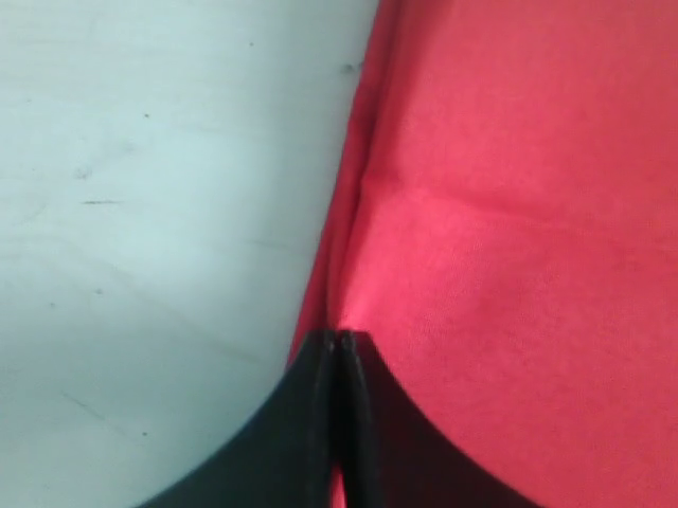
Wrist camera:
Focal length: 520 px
distance camera the cloth at (510, 264)
(A) 0.27m (B) 0.14m (C) 0.55m (D) 0.07m
B
distance camera the spot at pixel (539, 213)
(A) 0.34m (B) 0.22m (C) 0.14m
C
distance camera the spot at pixel (447, 304)
(A) 0.07m (B) 0.13m
B
